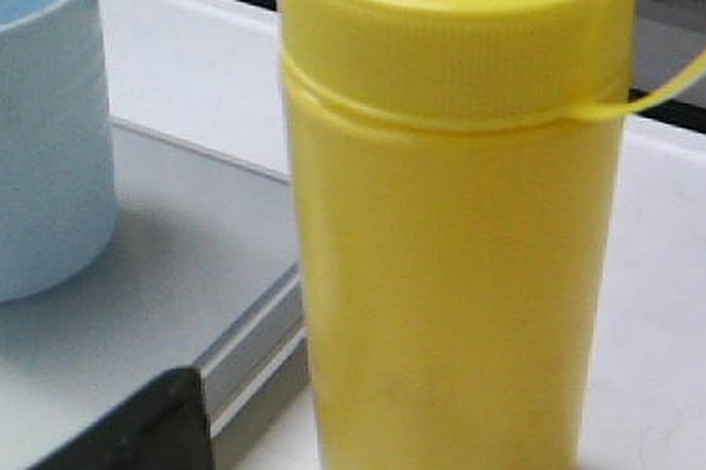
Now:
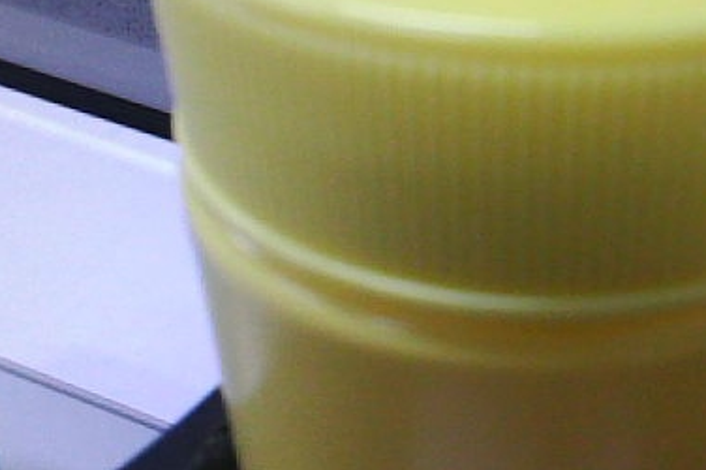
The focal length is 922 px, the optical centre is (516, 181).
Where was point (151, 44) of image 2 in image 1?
out of view
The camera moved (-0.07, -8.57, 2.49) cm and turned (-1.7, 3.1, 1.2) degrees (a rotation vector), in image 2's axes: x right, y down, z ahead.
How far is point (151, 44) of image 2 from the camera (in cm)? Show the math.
Match in image 1: out of view, so can't triangulate
Estimated depth ≈ 44.5 cm
